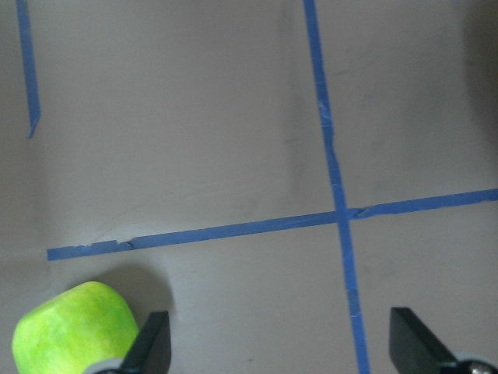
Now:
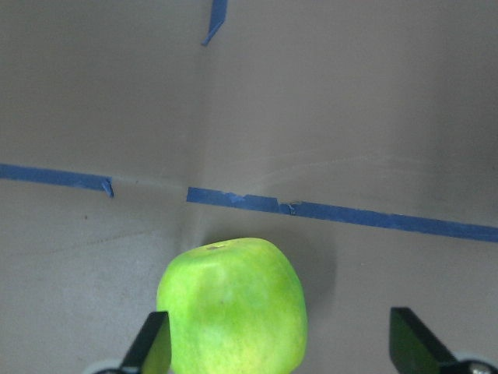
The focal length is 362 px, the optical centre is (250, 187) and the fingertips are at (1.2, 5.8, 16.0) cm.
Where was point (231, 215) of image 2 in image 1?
[84, 262]
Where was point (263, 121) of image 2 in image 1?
[91, 183]
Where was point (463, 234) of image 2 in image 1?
[263, 228]
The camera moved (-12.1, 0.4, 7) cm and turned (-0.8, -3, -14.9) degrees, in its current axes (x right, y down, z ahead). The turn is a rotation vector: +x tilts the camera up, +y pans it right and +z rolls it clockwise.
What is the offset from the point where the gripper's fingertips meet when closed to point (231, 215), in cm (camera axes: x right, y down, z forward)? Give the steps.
Same point in image 1: (84, 262)
Lens distortion: small
Corrected for the turn = (84, 262) rotated by (0.8, 3, 14.9) degrees = (94, 214)
Disparity in x = 94 - 231 = -137 px
Pixels from centre = 94 - 250 = -156 px
Depth = (focal length · move right - pixels from centre · move ahead) / disparity = (362 · (-12.1) - (-156) · 7) / (-137) = (-4380.2 - (-1092)) / (-137) = -3288.2 / (-137) = 24.0 cm
Right of the camera = (x - centre x) · depth / focal length = (231 - 250) · 24.0 / 362 = -1.3 cm
Down from the camera = (y - centre y) · depth / focal length = (215 - 187) · 24.0 / 362 = 1.9 cm
Offset = (right, down, depth) - fingertips = (-1.3, 1.9, 24.0) - (1.2, 5.8, 16.0) = (-2.5, -3.9, 8.0) cm
Between the fingers? no
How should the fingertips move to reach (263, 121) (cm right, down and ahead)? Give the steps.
Same point in image 1: (91, 183)
Lens distortion: small
Corrected for the turn = (91, 183) rotated by (0.8, 3, 14.9) degrees = (120, 141)
Disparity in x = 120 - 263 = -143 px
Pixels from centre = 120 - 250 = -130 px
Depth = (focal length · move right - pixels from centre · move ahead) / disparity = (362 · (-12.1) - (-130) · 7) / (-143) = (-4380.2 - (-910)) / (-143) = -3470.2 / (-143) = 24.3 cm
Right of the camera = (x - centre x) · depth / focal length = (263 - 250) · 24.3 / 362 = 0.9 cm
Down from the camera = (y - centre y) · depth / focal length = (121 - 187) · 24.3 / 362 = -4.4 cm
Offset = (right, down, depth) - fingertips = (0.9, -4.4, 24.3) - (1.2, 5.8, 16.0) = (-0.3, -10.2, 8.3) cm
Between the fingers? no
